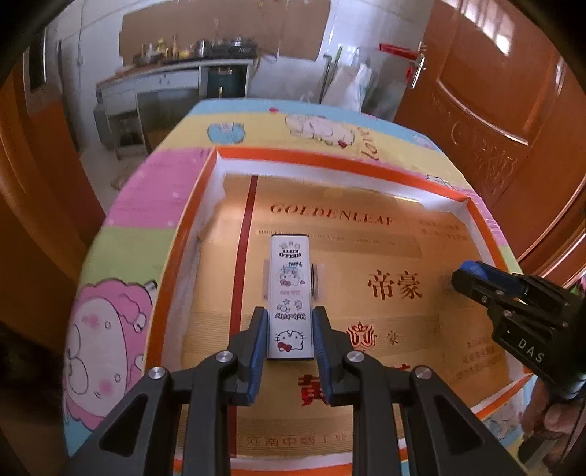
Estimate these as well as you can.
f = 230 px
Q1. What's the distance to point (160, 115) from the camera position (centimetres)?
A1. 134.0 centimetres.

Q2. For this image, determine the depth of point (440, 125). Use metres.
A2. 0.590 metres.

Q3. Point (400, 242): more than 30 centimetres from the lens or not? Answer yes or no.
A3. No.

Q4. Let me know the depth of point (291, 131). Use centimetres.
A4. 28.0 centimetres.

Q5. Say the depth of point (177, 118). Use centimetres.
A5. 138.1 centimetres.

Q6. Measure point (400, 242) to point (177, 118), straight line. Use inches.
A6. 75.2 inches.

